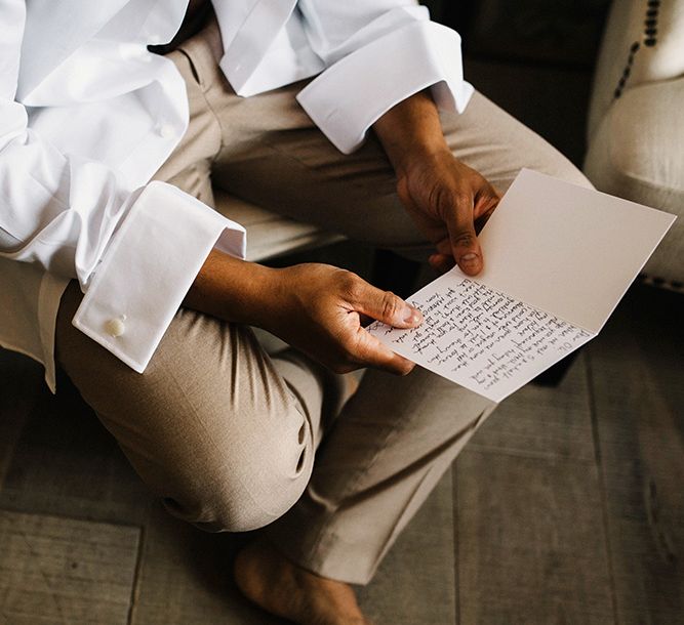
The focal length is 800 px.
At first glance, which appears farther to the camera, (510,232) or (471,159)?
(471,159)

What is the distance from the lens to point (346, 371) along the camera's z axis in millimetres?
782

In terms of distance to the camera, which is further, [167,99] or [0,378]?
[0,378]

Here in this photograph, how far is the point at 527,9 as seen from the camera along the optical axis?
5.78ft

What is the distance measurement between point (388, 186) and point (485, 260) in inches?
8.7

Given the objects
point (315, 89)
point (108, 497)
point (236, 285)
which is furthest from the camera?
point (108, 497)

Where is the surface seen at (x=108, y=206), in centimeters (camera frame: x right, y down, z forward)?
(-22, -10, 76)

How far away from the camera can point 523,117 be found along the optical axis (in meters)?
1.75

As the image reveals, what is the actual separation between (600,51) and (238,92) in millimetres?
821

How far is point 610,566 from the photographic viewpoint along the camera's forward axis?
45.4 inches

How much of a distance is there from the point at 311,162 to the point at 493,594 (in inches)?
25.0

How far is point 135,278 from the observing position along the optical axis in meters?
0.76

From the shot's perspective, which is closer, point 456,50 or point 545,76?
point 456,50

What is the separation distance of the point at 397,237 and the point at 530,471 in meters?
0.47

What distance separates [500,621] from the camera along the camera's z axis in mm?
1084

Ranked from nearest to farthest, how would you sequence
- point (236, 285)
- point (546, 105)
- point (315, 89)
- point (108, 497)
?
point (236, 285) < point (315, 89) < point (108, 497) < point (546, 105)

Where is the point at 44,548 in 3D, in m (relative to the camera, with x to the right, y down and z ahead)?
(-0.40, 0.31, 1.07)

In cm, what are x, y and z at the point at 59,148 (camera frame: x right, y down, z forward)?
(-29, -17, 83)

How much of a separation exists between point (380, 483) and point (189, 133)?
472 millimetres

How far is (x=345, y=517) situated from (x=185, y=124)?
501 millimetres

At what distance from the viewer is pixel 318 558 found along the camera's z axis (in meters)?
1.00

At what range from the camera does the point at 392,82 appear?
0.94 m

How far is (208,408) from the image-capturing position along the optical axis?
774 mm
